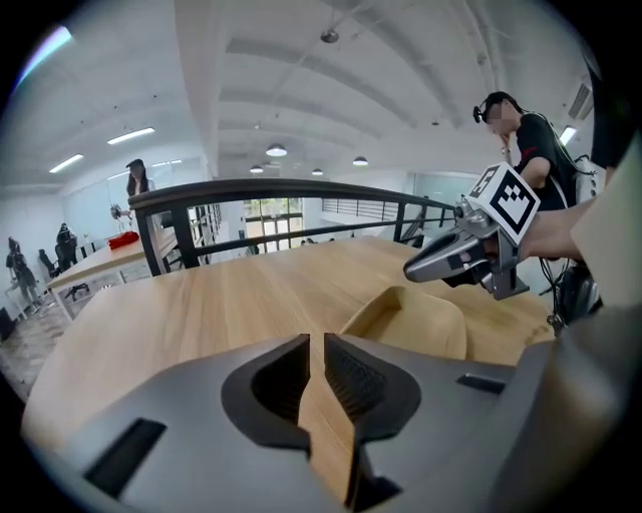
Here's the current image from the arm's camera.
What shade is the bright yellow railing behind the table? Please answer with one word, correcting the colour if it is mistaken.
Black
Range to the spot at pixel (304, 268)? [metres] Digits only.
0.42
Does the spot at pixel (342, 263) appear closer to the camera than the spot at pixel (318, 129) in this picture? (Y/N)
Y
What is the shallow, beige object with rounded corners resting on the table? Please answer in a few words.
A shallow tray
How much distance separates the camera from the black metal railing at (282, 185)? [metres] Digits only.
0.57
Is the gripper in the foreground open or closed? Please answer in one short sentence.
The gripper is slightly open, with a narrow gap between its jaws.
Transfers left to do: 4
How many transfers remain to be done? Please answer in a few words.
4 transfers
Compare the depth of the spot at pixel (230, 126) and the spot at pixel (348, 320). Which is farther?
spot at pixel (230, 126)
